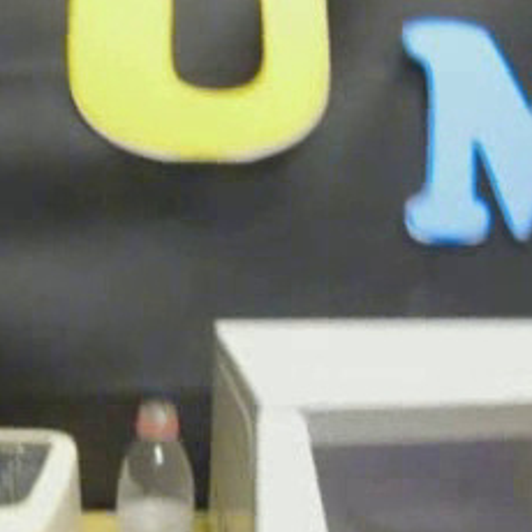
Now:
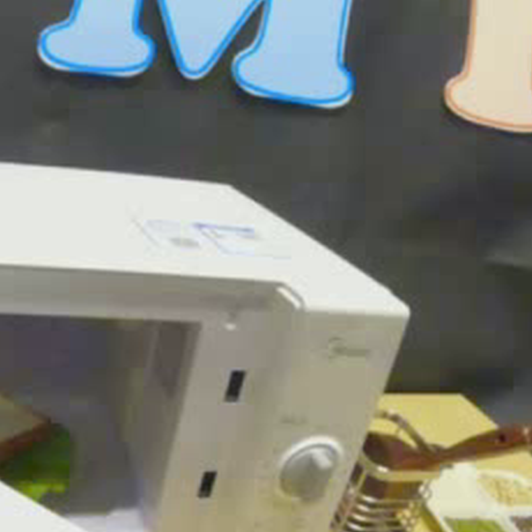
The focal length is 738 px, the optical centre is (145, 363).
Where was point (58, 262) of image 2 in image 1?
out of view
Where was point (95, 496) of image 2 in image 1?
out of view
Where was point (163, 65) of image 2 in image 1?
[499, 229]
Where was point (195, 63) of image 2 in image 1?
[521, 223]
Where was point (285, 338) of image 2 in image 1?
out of view
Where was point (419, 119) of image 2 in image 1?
out of view
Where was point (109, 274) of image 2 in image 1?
out of view
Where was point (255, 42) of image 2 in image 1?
out of view
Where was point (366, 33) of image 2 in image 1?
out of view
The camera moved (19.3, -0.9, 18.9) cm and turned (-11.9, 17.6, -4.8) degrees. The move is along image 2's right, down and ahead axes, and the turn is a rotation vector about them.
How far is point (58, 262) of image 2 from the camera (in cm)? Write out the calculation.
Match in image 1: out of view, so can't triangulate
Estimated depth ~ 39.4 cm
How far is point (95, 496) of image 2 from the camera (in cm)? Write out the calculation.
Match in image 1: out of view, so can't triangulate
Estimated depth ~ 56.2 cm
